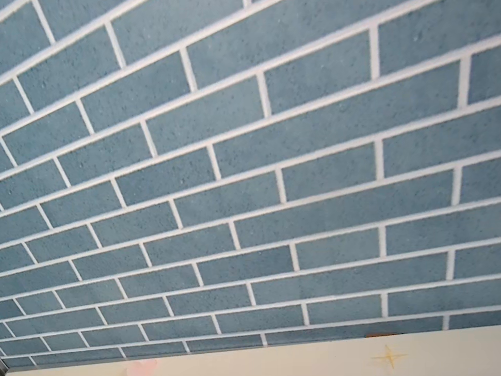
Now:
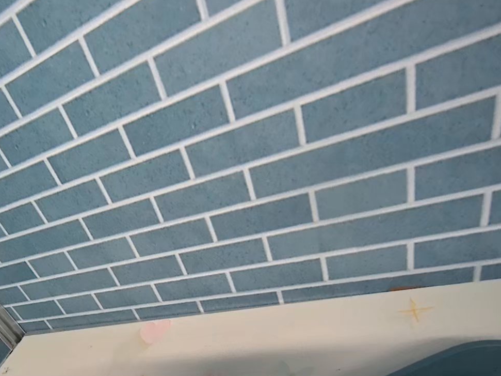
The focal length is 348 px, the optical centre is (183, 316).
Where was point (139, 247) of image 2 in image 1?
[127, 288]
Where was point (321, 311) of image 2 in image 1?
[303, 355]
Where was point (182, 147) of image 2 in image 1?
[171, 199]
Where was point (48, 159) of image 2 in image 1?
[41, 205]
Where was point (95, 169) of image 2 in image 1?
[87, 215]
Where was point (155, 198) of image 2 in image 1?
[144, 244]
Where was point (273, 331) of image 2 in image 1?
[257, 374]
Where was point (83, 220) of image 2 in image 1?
[73, 262]
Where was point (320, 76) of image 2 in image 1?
[298, 144]
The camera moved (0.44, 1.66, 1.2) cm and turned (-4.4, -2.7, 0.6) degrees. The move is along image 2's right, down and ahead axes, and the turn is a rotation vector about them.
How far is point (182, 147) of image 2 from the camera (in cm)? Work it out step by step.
In image 1: (171, 199)
Lens distortion: small, but non-square pixels can throw off triangulation
Depth: about 39.4 cm
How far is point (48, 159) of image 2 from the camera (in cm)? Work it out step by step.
In image 1: (41, 205)
Lens distortion: small, but non-square pixels can throw off triangulation
Depth: about 45.5 cm
